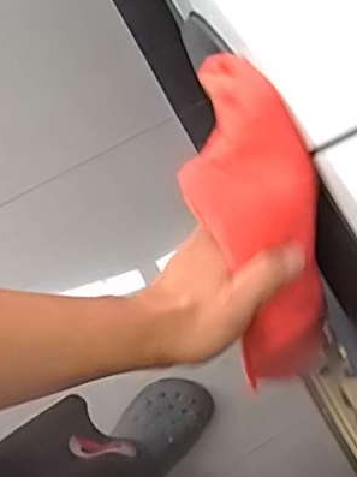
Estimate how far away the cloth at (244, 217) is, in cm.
46.8
